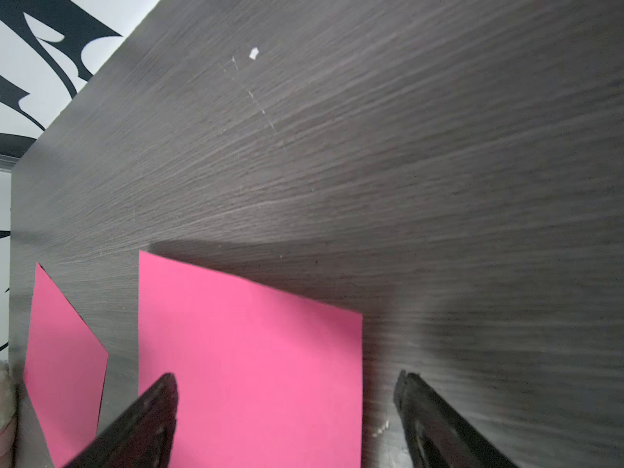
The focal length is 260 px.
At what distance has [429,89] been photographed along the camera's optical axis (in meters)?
0.118

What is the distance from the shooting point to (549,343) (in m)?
0.094

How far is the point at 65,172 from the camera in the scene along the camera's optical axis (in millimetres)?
364

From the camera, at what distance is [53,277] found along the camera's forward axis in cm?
36.7

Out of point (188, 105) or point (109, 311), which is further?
point (109, 311)

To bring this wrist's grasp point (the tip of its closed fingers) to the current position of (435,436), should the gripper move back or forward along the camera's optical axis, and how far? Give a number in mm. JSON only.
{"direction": "back", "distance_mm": 19}

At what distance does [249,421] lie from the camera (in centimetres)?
15.8

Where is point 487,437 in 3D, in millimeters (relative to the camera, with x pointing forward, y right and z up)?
(101, 65, -71)

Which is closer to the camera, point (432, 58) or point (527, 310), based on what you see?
point (527, 310)

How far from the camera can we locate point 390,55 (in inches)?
5.04

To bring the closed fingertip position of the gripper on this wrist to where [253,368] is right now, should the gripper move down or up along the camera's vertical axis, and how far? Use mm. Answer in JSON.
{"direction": "down", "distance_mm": 25}

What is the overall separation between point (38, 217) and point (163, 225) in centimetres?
40.4

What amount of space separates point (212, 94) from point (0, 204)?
2.343 feet

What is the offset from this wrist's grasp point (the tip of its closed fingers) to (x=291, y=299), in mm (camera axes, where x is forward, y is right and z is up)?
(53, -7, 17)

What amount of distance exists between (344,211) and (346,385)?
0.080 m

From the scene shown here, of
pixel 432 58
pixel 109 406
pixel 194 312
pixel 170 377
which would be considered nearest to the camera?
pixel 170 377

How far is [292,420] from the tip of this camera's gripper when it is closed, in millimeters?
66

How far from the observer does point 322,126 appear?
14.5 centimetres

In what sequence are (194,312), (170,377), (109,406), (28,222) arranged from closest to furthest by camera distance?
(170,377) → (194,312) → (109,406) → (28,222)

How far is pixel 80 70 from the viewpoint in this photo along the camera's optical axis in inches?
13.67

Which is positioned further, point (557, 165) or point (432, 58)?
point (432, 58)

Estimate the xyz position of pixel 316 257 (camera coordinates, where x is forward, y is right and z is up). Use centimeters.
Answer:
(14.3, 0.2, -1.2)

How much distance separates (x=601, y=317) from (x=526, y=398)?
0.034 metres

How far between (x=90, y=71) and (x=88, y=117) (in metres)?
0.077

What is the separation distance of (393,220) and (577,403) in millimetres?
82

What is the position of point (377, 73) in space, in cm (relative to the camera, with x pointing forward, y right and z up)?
(13.0, 3.2, 7.3)

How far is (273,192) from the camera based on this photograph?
160 millimetres
